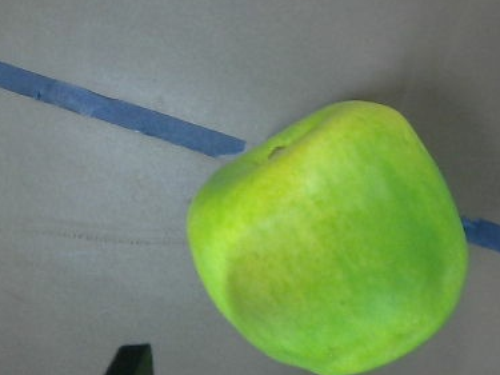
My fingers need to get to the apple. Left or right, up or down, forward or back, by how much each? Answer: Along the gripper's own axes, the apple is offset from the fingertips by 0.2 cm to the left, 2.8 cm up and 0.3 cm forward.
